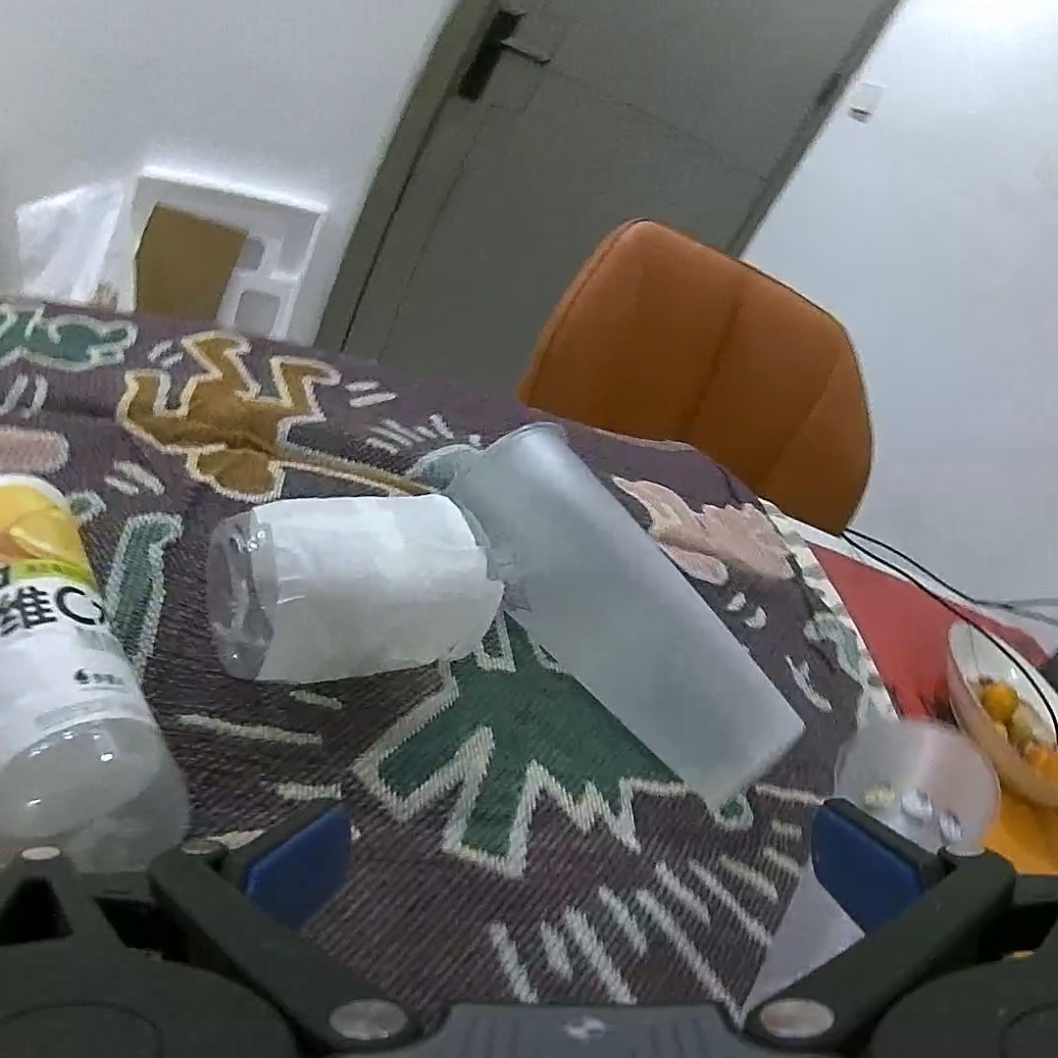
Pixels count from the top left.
width check, the frosted cup @ (581, 572) vs 100 millimetres: is it wider Answer: Nope
How long is the frosted cup @ (581, 572) physically (mm)? Answer: 181 millimetres
Between the patterned cloth and the labelled plastic bottle @ (70, 762), which is nearer the lens? Answer: The labelled plastic bottle
